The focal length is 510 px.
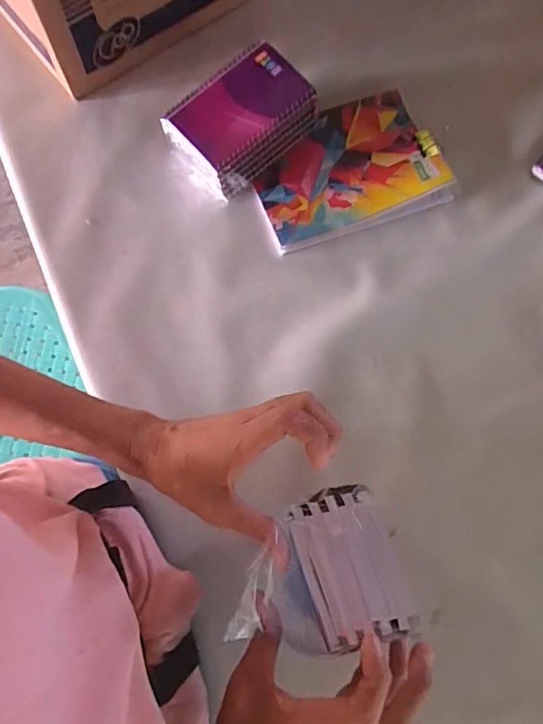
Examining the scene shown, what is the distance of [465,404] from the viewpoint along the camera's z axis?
1.602ft

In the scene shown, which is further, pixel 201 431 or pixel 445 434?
pixel 445 434

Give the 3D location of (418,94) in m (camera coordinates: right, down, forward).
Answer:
(0.163, -0.295, 0.558)

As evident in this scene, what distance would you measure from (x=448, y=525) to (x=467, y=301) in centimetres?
21.8

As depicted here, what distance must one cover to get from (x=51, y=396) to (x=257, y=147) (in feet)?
1.010

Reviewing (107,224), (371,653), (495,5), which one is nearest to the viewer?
(371,653)

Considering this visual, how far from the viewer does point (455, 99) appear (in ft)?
1.819

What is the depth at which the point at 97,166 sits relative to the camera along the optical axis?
0.539 meters

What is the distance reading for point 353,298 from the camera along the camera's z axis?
50.7 centimetres

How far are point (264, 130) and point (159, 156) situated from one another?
12.6 centimetres

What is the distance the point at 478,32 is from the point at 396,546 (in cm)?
57.8

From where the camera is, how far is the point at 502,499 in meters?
0.462

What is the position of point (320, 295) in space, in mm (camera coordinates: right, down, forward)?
(49, -67, 511)

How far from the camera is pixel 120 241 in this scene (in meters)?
0.524

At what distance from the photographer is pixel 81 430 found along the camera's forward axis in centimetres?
34.4

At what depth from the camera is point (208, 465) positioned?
0.327m

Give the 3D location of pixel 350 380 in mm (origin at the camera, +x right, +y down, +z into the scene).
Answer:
(76, 18, 485)

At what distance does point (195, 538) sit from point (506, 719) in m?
0.290

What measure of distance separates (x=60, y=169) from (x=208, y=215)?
0.552 feet

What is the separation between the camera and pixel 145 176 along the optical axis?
54.0cm

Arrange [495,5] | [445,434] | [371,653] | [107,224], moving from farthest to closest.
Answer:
[495,5] → [107,224] → [445,434] → [371,653]

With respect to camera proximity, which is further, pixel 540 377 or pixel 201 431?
pixel 540 377

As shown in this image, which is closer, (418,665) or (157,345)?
(418,665)
